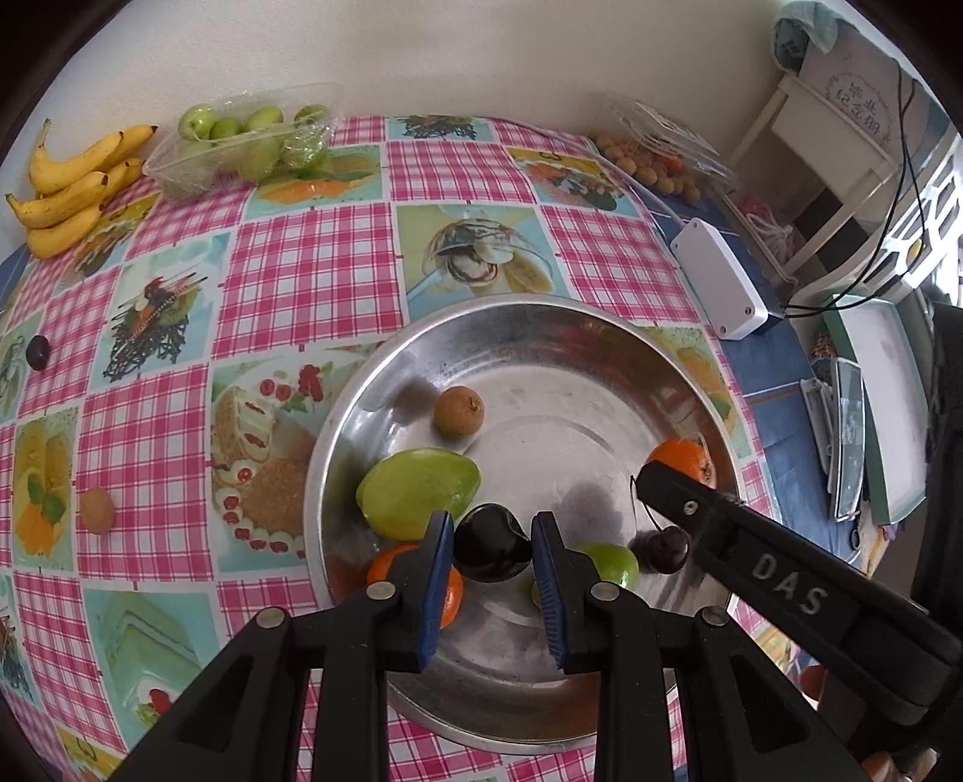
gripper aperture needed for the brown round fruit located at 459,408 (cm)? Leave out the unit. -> 2.4
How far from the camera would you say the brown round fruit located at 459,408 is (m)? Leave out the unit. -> 0.175
